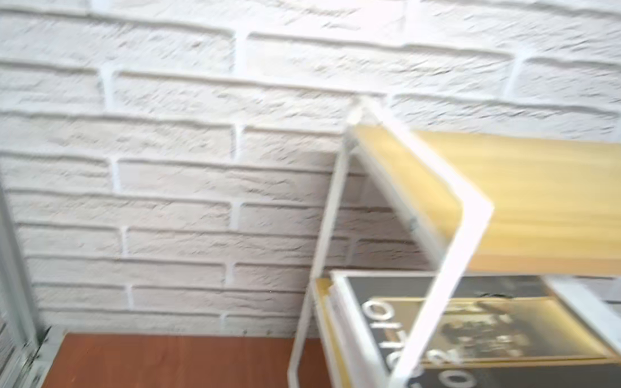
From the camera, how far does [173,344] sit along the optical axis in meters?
0.52

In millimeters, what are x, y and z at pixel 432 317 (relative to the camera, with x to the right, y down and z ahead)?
(63, 63, 207)

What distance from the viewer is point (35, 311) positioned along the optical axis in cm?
49.9

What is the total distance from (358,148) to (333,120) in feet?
0.54

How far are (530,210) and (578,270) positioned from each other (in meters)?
0.04

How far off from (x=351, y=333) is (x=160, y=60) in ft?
1.10

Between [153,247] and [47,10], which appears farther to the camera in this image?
[153,247]

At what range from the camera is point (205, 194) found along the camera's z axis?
0.49 metres

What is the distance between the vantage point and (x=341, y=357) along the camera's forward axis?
0.34m

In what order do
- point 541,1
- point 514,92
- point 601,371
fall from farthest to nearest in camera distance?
point 514,92 → point 541,1 → point 601,371

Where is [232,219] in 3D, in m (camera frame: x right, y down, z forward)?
(-0.109, 0.035, 0.509)

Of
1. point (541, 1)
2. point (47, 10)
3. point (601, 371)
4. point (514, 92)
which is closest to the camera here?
point (601, 371)

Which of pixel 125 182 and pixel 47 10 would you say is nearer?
pixel 47 10

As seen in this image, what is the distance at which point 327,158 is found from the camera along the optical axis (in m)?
0.50

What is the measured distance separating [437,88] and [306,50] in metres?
0.16

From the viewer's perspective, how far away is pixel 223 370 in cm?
49.7

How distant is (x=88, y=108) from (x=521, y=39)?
0.49 m

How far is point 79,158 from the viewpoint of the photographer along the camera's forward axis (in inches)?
17.48

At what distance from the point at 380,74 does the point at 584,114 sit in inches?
10.17

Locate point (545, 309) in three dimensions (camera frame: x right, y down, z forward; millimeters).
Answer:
(220, 105, 387)

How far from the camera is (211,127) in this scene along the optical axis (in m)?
0.46

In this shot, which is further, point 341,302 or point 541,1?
point 541,1

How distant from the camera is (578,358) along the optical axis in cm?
33.5
